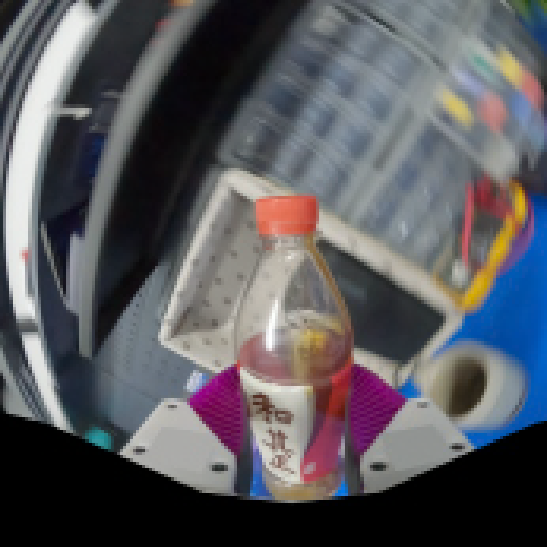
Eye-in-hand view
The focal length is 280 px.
From where this photo was taken, how far away is the bottle @ x=289, y=343? Measure in inches. Round it. Number only.
4
How far is the bottle @ x=289, y=343 away from the point at x=450, y=67? Measure in inches. Round it. Number only.
13
What distance separates the point at x=526, y=238 from the camera? Measure in inches. Round it. Number only.
8
